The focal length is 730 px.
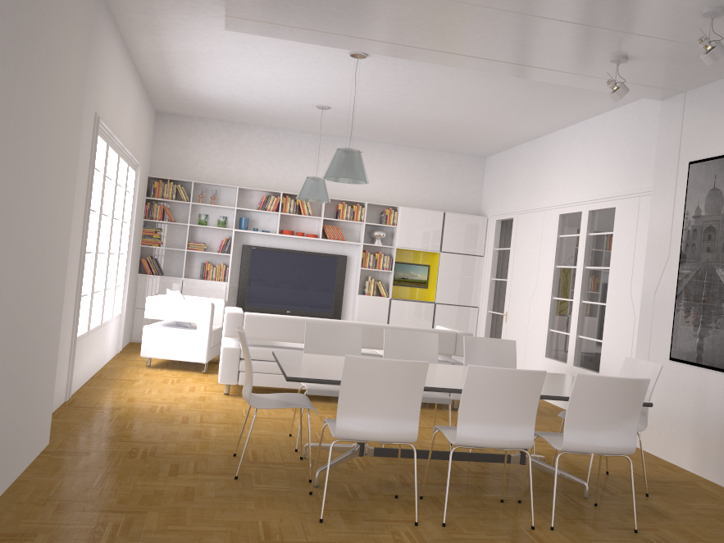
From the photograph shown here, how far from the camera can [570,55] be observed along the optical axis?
5.95 m

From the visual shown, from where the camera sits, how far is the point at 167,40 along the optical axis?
733 cm

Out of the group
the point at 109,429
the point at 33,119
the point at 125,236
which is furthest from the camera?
the point at 125,236

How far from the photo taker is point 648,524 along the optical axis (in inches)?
178

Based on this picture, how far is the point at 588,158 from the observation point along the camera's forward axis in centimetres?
868

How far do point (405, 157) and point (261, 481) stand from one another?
8105 millimetres

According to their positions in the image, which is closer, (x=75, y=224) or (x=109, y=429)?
(x=109, y=429)

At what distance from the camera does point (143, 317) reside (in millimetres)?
10814

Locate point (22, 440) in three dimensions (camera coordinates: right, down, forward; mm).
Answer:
(-1970, 982, 4235)

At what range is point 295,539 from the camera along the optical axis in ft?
12.1

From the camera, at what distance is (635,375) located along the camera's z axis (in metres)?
5.48

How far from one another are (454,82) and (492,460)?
426 centimetres

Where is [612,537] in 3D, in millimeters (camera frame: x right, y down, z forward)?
(1446, 1539, 4202)

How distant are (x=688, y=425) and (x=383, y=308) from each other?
5.92 m

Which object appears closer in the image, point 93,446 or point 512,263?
point 93,446

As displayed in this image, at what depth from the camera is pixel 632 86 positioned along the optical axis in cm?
664

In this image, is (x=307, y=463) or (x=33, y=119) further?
(x=307, y=463)

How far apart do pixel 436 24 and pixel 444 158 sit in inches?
258

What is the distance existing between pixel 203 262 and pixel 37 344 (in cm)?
695

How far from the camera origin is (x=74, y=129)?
4736 mm

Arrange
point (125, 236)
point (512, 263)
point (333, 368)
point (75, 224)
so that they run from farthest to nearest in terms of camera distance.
point (512, 263) → point (125, 236) → point (75, 224) → point (333, 368)

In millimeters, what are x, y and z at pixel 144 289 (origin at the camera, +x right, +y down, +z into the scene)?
(-3224, 261, 10807)

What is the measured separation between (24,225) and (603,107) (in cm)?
648
